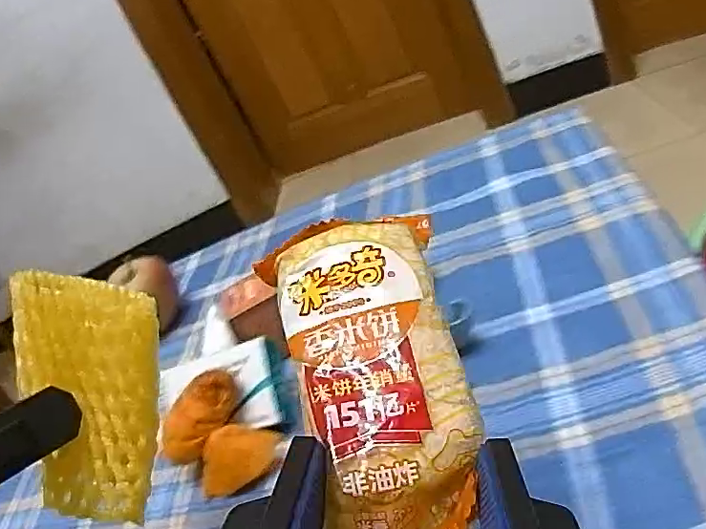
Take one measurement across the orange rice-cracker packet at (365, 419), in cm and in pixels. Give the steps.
True size ≈ 3.7 cm
Endpoints: (306, 428), (476, 403)
Size in pixels = √((476 - 306)² + (428 - 403)²) = 172 px
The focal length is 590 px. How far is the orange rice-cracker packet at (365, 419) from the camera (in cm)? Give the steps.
Distance = focal length · true size / size in pixels = 590 · 3.7 / 172 = 12.7 cm
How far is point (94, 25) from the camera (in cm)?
149.6
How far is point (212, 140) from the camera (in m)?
1.798
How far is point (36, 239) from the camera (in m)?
1.920
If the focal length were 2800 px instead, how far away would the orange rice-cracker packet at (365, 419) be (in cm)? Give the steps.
Distance = focal length · true size / size in pixels = 2800 · 3.7 / 172 = 60.2 cm
